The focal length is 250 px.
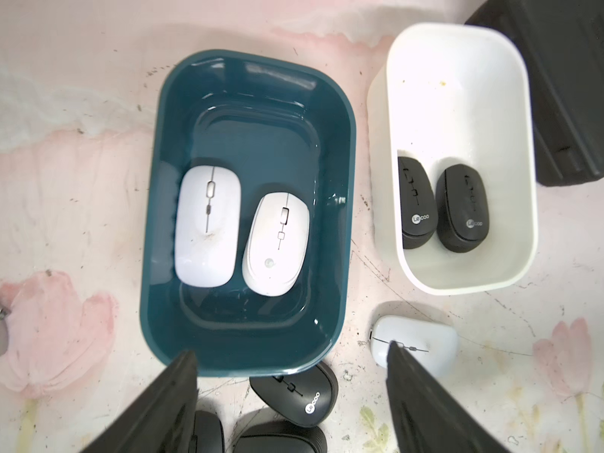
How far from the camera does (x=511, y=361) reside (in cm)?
34.8

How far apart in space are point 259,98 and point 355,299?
0.757 feet

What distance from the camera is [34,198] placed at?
0.225 meters

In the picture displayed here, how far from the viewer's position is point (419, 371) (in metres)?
0.083

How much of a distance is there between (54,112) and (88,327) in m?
0.193

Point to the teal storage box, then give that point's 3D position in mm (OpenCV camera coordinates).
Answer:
(156, 196), at (-113, -21, 192)

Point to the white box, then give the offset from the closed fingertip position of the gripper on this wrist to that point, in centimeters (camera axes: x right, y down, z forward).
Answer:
(457, 78), offset (19.4, -21.9, 21.9)

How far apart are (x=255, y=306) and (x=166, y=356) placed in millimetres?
94

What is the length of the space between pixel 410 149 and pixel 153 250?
293mm

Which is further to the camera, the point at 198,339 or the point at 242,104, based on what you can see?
the point at 242,104

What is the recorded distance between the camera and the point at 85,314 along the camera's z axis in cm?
23.5

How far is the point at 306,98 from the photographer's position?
0.245 metres

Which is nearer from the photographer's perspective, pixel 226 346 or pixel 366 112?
pixel 226 346

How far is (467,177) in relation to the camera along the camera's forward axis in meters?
0.305

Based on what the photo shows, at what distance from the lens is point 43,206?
22.7cm

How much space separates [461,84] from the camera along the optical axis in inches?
12.50

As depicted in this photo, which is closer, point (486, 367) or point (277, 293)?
point (277, 293)

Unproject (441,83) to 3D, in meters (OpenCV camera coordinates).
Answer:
(0.174, -0.168, 0.321)

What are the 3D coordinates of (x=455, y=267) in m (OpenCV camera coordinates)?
(0.180, 0.045, 0.307)
